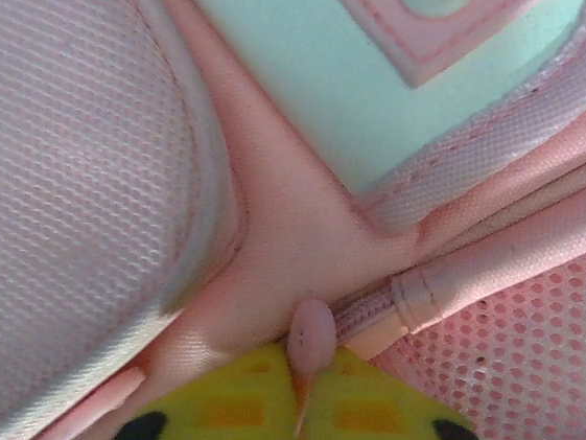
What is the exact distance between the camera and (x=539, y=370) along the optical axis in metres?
0.085

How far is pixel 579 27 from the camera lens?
0.068 m

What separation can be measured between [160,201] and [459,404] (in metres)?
0.076

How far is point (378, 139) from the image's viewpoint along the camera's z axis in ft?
0.242

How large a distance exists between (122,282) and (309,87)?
0.163 ft

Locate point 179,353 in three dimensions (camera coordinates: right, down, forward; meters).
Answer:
(-0.024, 0.028, 0.084)

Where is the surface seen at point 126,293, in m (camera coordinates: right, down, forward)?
(-0.031, 0.013, 0.074)

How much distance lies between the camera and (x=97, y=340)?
0.076 meters

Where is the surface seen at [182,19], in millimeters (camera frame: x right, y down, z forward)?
(-22, -40, 81)

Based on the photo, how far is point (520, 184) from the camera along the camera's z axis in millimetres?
76

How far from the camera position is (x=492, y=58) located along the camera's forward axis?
2.71 inches

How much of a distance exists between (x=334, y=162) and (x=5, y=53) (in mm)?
68

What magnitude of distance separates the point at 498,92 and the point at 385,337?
51 millimetres

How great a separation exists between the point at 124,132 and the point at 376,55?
0.048 m

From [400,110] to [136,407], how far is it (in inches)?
3.22

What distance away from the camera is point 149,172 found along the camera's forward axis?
0.076 meters

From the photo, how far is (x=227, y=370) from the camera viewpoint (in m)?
0.078

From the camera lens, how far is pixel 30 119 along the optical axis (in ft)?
0.262
